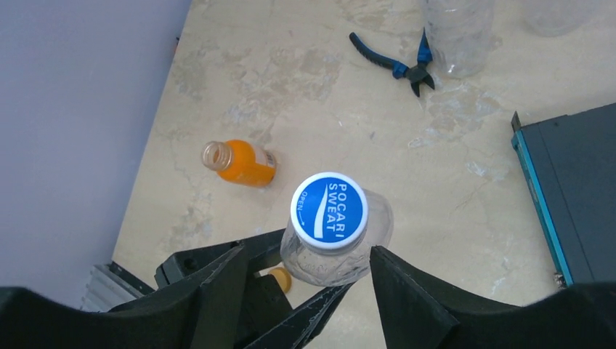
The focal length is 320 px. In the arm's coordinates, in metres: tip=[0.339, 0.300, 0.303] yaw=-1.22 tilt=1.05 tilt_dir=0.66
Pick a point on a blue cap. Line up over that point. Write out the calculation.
Blue cap: pixel (328, 209)
Going straight down, the gripper lands at: (415, 254)
Offset right in the image ≈ 0.022 m (as if seen from straight overhead; perspective puts the point's pixel left of the landing spot)
Offset up in the image ≈ 0.017 m
Image right, in the arm's axes = (cos(yaw), sin(yaw)) = (cos(-1.22), sin(-1.22)) = (0.344, -0.939)
Image up, in the arm's axes = (-sin(yaw), cos(yaw)) = (0.939, 0.344)
Move = offset right × image right + offset up × image up = 0.022 × (0.344, -0.939) + 0.017 × (0.939, 0.344) = (0.024, -0.015) m
Target = tip + move = (0.339, 0.300) + (0.024, -0.015) = (0.363, 0.285) m
Distance to move = √(0.024² + (-0.015)²) = 0.028 m
Lined up already (within 0.02 m)? 0.028 ≥ 0.02, so no
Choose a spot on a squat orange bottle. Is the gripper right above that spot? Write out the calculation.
Squat orange bottle: pixel (240, 162)
Going straight down, the gripper lands at: (415, 254)
Offset right in the image ≈ -0.208 m
Offset up in the image ≈ 0.125 m
Image right, in the arm's axes = (cos(yaw), sin(yaw)) = (cos(-1.22), sin(-1.22)) = (0.344, -0.939)
Image up, in the arm's axes = (-sin(yaw), cos(yaw)) = (0.939, 0.344)
Move = offset right × image right + offset up × image up = -0.208 × (0.344, -0.939) + 0.125 × (0.939, 0.344) = (0.046, 0.238) m
Target = tip + move = (0.339, 0.300) + (0.046, 0.238) = (0.385, 0.538) m
Distance to move = √(0.046² + 0.238²) = 0.242 m
Lined up (within 0.02 m)? 0.242 ≥ 0.02, so no
